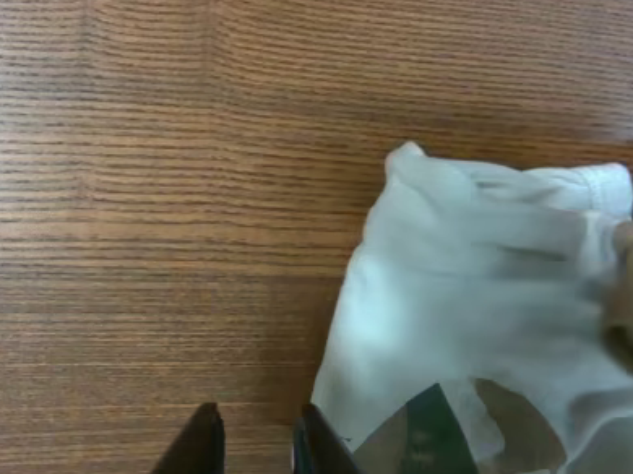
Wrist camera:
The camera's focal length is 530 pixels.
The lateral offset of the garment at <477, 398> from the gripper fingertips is 7 cm right.
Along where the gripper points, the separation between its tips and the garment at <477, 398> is 6 cm.
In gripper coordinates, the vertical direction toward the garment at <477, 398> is down.
